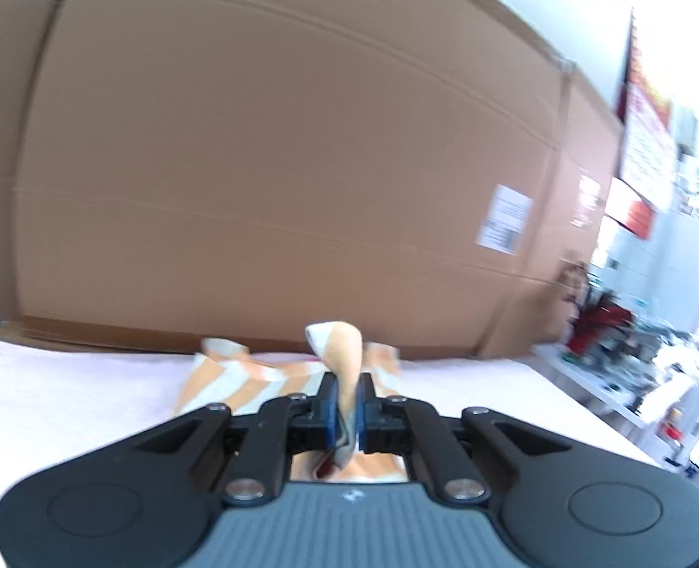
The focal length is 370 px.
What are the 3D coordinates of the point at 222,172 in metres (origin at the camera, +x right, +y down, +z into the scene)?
(-0.122, -0.106, 0.332)

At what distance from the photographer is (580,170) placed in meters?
0.56

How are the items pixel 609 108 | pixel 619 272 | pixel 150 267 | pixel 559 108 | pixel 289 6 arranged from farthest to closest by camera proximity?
pixel 619 272
pixel 609 108
pixel 559 108
pixel 150 267
pixel 289 6

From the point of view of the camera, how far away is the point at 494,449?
0.239 feet

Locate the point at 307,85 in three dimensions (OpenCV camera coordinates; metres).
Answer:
(-0.042, -0.194, 0.327)

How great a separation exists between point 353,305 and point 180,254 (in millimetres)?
216

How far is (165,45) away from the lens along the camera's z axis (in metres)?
0.26

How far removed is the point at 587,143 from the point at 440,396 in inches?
20.62

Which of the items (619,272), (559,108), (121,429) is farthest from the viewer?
(619,272)

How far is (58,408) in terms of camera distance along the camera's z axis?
9.26 inches

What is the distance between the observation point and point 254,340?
0.43m

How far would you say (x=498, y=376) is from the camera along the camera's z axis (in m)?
0.53

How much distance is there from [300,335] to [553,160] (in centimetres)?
46.5

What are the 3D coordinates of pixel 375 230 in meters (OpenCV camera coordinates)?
(0.030, -0.061, 0.426)

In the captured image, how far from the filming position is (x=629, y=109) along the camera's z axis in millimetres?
607

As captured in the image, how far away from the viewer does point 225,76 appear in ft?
0.96

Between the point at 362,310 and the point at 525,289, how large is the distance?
12.13 inches

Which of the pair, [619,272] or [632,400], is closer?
[632,400]

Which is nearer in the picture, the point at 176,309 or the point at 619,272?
the point at 176,309

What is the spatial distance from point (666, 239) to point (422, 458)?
4.379 ft

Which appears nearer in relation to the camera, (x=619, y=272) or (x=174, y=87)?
(x=174, y=87)

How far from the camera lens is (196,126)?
302 mm

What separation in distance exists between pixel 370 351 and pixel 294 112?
11.41 inches
